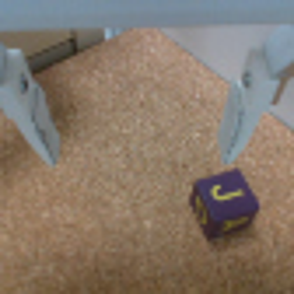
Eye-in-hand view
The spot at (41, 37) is 22 millimeters above the work surface.
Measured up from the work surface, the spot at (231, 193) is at 35 millimeters.
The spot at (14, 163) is 0 millimeters above the work surface.
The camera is 261 millimeters above the work surface.
